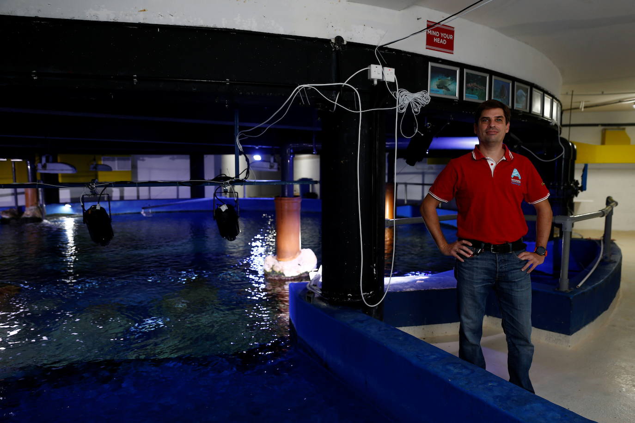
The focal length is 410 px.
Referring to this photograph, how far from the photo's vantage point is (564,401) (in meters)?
2.76

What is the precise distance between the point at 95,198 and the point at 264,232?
9044 mm

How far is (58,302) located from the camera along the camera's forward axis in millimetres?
5527

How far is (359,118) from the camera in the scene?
3.46m

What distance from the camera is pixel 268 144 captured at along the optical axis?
10922 mm

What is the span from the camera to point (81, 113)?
5910 millimetres

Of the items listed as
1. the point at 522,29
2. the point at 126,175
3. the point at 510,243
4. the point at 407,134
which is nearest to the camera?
the point at 510,243

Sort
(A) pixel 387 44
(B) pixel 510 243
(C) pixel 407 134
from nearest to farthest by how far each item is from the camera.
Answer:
(B) pixel 510 243 < (A) pixel 387 44 < (C) pixel 407 134

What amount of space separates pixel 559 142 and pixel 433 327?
427cm

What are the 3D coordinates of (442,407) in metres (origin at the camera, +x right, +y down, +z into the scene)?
(0.65, 1.02, 2.13)

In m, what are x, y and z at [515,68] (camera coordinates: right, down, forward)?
(2.26, -1.64, 4.68)

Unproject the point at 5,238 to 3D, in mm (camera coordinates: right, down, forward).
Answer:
(-8098, 713, 10641)

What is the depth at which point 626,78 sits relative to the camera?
654 centimetres

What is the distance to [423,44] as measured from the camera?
3740 mm

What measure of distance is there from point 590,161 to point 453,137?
215 inches

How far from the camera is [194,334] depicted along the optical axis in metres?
4.41

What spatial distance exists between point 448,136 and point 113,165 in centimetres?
2059

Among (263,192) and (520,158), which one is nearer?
(520,158)

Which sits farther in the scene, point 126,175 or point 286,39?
point 126,175

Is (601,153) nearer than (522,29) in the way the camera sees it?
No

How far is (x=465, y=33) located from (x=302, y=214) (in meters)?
13.3

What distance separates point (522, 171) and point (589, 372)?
183 cm

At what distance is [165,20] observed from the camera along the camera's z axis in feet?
10.0
